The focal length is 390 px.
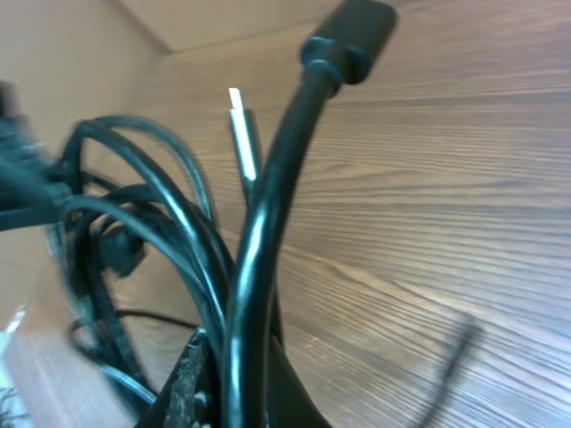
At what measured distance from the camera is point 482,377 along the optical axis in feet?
1.052

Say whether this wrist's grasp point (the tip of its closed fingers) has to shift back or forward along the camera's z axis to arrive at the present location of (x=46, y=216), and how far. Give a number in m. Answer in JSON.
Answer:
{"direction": "forward", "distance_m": 0.070}

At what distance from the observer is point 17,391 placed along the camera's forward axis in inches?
27.58

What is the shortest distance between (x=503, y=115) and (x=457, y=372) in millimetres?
251

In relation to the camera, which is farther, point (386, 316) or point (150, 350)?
point (150, 350)

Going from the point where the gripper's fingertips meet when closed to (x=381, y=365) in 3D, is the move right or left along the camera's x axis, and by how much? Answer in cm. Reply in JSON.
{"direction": "right", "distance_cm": 9.7}

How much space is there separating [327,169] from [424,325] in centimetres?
22.1

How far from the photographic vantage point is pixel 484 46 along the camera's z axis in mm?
448

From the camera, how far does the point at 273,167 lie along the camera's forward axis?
0.077 meters

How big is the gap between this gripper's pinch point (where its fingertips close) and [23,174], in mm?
136

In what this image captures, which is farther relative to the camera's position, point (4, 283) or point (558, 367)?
point (4, 283)

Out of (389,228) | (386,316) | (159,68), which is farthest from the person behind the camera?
(159,68)

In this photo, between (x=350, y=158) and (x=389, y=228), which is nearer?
(x=389, y=228)

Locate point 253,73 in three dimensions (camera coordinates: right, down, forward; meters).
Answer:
(-0.058, -0.254, 0.691)

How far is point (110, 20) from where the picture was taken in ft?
2.825

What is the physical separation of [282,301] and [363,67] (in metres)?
0.382

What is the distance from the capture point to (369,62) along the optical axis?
9.8 cm

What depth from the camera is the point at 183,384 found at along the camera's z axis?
67mm

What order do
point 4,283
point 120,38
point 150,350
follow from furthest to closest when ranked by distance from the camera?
point 120,38, point 4,283, point 150,350

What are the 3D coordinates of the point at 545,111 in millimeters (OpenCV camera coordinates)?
(242, -96, 382)

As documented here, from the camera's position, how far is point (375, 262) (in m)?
0.412

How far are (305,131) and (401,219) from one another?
353 millimetres

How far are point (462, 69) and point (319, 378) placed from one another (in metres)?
0.373

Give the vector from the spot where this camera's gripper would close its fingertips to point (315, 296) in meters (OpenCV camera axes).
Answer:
(0.042, 0.057, 0.338)

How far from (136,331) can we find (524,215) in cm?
52.2

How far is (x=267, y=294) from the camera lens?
72mm

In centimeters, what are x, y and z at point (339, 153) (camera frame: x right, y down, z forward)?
(6.8, -7.7, 50.1)
